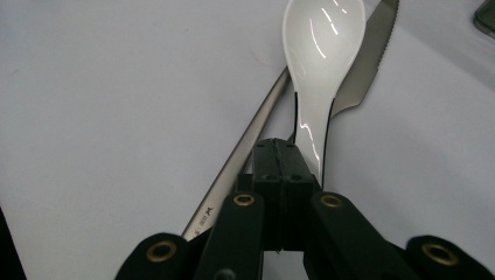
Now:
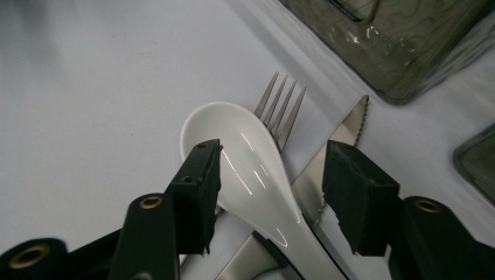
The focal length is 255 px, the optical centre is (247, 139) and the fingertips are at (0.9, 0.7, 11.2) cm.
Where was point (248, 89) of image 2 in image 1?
out of view
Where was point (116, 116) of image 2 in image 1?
[165, 16]
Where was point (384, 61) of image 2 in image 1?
out of view
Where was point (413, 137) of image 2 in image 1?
[439, 9]
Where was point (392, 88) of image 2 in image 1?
out of view
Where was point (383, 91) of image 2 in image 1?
out of view
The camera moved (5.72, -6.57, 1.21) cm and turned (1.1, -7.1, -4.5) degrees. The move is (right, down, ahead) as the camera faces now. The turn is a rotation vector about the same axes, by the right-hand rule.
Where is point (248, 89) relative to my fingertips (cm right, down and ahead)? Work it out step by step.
Same point in image 1: out of view, so can't triangulate
Depth ~ 15.5 cm
Right of the camera = (x - centre x) * depth / focal length = (248 - 247) * 15.5 / 255 = 0.1 cm
Down from the camera = (y - centre y) * depth / focal length = (89 - 139) * 15.5 / 255 = -3.0 cm
From the fingertips = (right, down, depth) - fingertips = (0.1, -3.0, 15.5) - (0.9, 0.7, 11.2) = (-0.8, -3.7, 4.3) cm
Between the fingers? no
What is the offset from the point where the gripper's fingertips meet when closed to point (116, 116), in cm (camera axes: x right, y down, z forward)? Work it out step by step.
Same point in image 1: (165, 16)
Lens distortion: small
Corrected for the turn = (165, 16) rotated by (-1.1, 7.1, 4.5) degrees = (208, 21)
Disparity in y = 21 - 116 = -95 px
Pixels from centre = 21 - 139 = -118 px
Depth = (focal length * move down - pixels from centre * move ahead) / disparity = (255 * (-6.57) - (-118) * 1.21) / (-95) = (-1675.35 - (-142.78)) / (-95) = -1532.57 / (-95) = 16.1 cm
Right of the camera = (x - centre x) * depth / focal length = (116 - 247) * 16.1 / 255 = -8.3 cm
Down from the camera = (y - centre y) * depth / focal length = (116 - 139) * 16.1 / 255 = -1.5 cm
From the fingertips = (right, down, depth) - fingertips = (-8.3, -1.5, 16.1) - (0.9, 0.7, 11.2) = (-9.2, -2.2, 4.9) cm
Between the fingers? no
